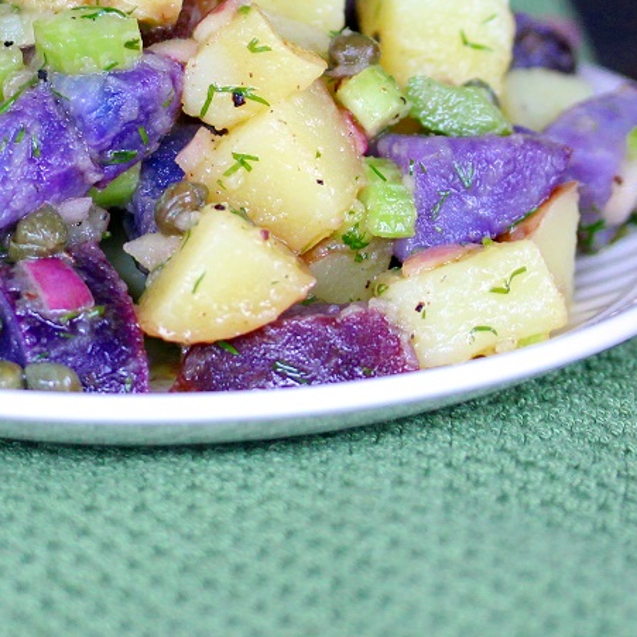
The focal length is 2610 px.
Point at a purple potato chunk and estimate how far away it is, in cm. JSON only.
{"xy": [301, 352], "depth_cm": 37.5}
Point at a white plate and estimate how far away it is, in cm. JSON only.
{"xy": [223, 414], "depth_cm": 35.5}
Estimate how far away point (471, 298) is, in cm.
38.1
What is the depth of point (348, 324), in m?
0.38
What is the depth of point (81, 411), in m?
0.36
